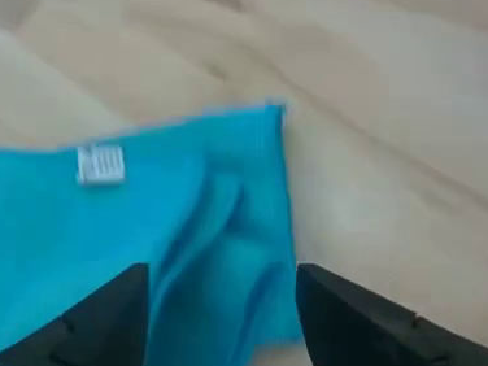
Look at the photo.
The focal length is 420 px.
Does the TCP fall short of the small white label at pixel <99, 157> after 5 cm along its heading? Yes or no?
Yes
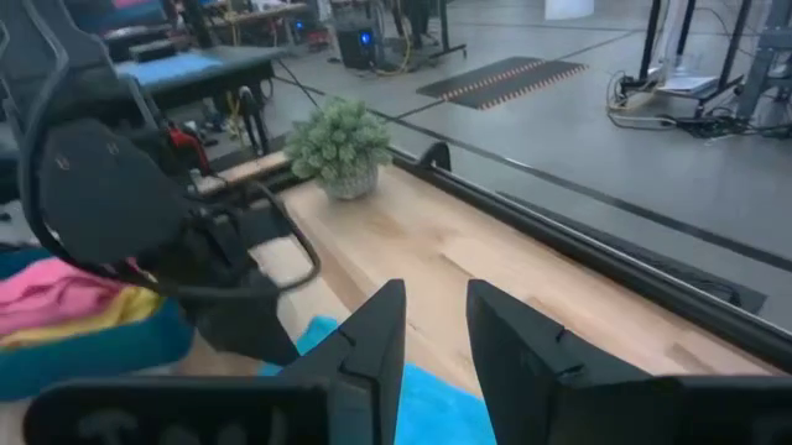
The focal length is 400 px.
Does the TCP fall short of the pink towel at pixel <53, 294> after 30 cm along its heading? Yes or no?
No
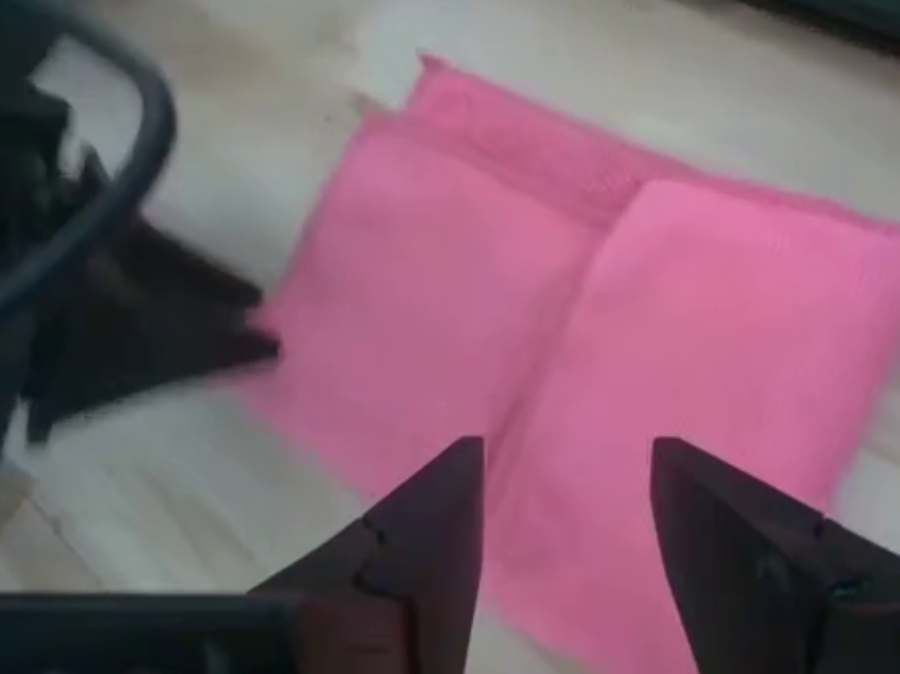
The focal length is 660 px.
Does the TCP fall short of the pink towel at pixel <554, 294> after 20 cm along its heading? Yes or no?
No
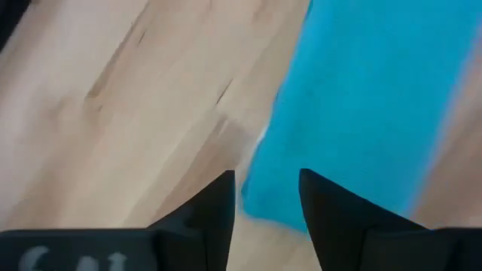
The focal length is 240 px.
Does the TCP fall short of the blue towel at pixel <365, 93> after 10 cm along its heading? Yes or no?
No
